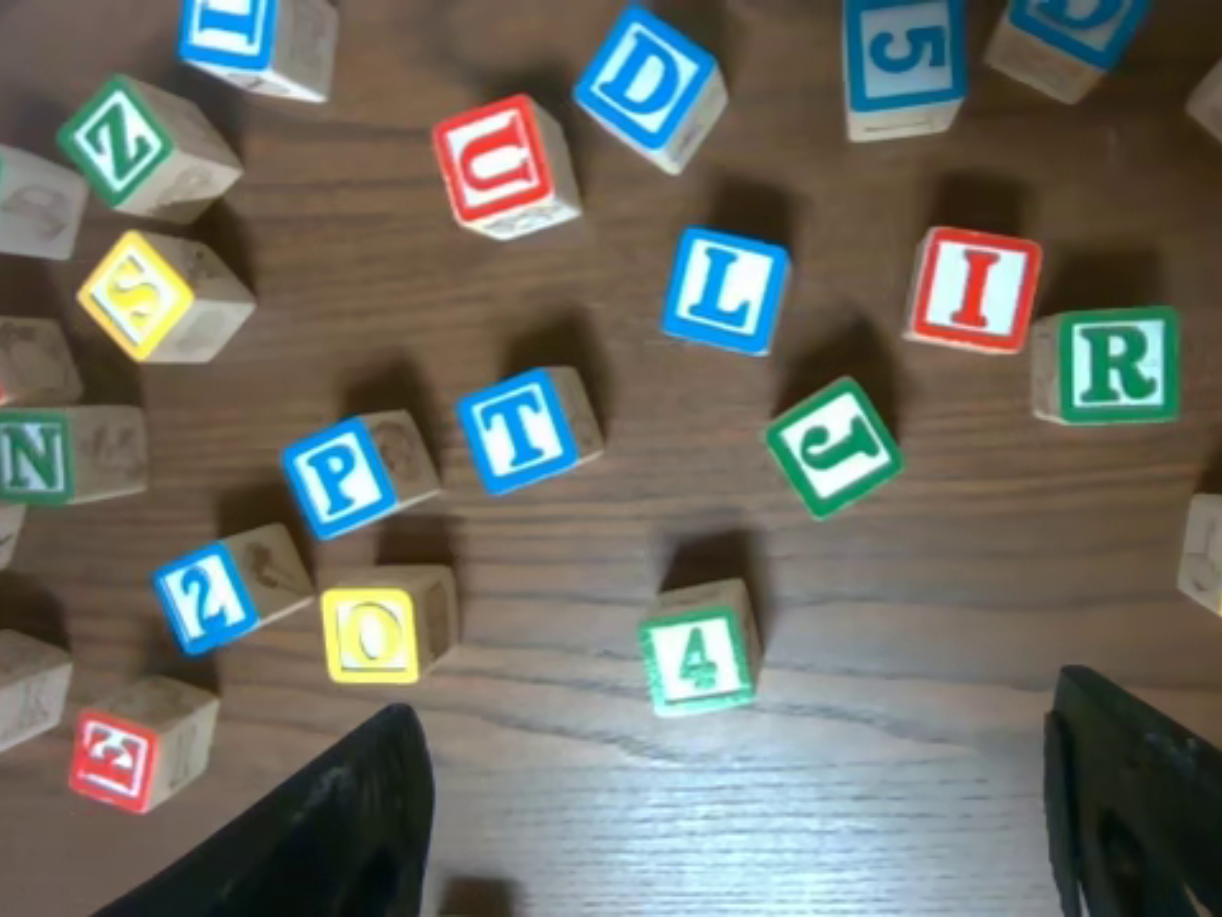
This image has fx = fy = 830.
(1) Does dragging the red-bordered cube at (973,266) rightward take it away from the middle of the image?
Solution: yes
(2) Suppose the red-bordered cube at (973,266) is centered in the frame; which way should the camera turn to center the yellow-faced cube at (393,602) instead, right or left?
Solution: left
